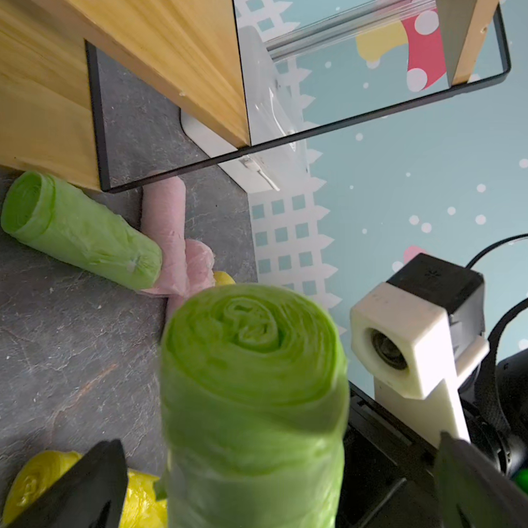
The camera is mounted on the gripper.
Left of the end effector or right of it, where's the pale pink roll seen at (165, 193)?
Left
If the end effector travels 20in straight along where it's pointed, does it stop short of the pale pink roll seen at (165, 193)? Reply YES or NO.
NO
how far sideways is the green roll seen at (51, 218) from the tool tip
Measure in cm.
Left: 16.5cm
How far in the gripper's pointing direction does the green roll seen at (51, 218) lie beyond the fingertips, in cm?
18.7cm
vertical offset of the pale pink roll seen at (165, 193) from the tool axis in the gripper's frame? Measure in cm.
Down: 3.5cm
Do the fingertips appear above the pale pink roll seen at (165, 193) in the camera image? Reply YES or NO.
NO
